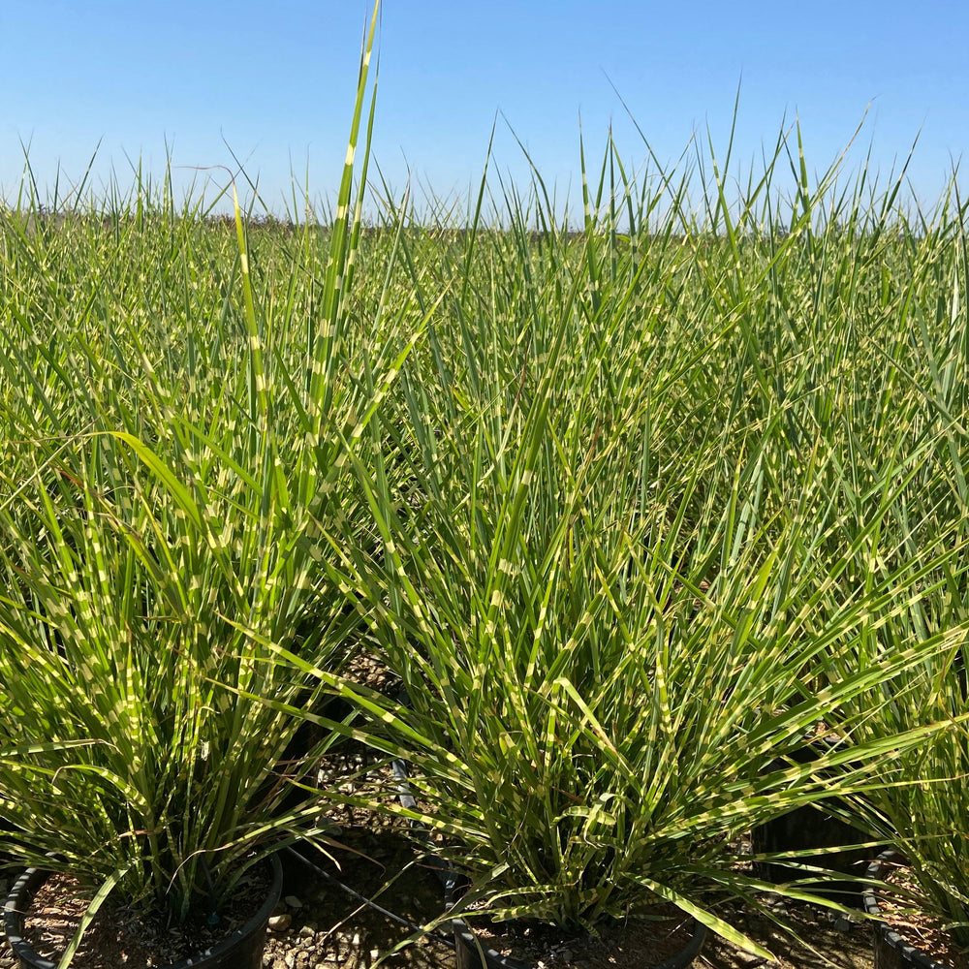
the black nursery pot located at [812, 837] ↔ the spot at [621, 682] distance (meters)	0.48
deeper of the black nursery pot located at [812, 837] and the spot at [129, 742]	black nursery pot located at [812, 837]
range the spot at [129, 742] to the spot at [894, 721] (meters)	0.80
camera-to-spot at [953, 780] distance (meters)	1.27
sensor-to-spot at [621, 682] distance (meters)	1.29
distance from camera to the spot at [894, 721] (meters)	1.33
